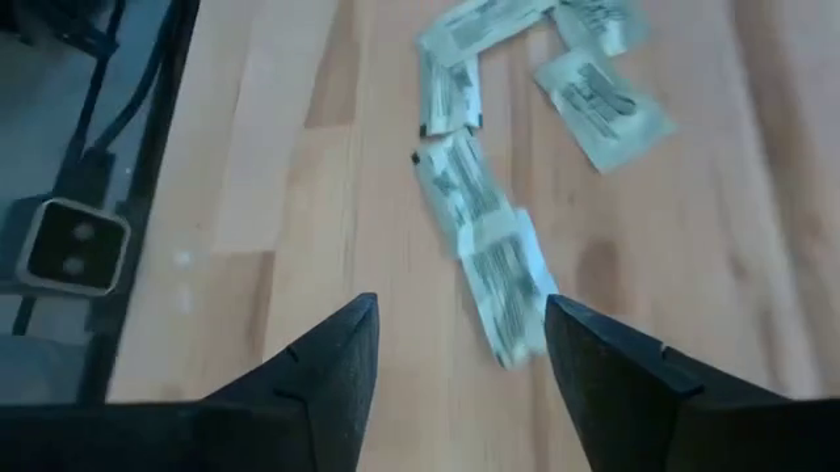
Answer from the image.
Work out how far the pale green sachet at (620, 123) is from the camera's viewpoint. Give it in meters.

That's 0.185 meters.

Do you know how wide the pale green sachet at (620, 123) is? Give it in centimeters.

It's about 3.2 centimeters across.

